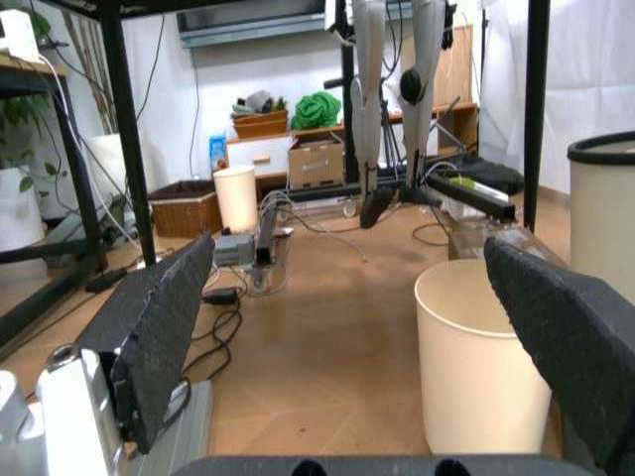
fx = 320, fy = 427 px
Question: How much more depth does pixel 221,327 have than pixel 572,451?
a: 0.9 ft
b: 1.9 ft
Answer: b: 1.9 ft

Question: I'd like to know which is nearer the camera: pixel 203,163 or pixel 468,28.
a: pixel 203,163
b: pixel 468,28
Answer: b: pixel 468,28

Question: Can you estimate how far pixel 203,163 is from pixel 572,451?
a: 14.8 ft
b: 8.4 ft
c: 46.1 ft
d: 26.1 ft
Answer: b: 8.4 ft

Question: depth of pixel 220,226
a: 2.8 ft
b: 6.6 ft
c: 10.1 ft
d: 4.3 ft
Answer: b: 6.6 ft

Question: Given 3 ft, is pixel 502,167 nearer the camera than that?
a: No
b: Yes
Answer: a: No

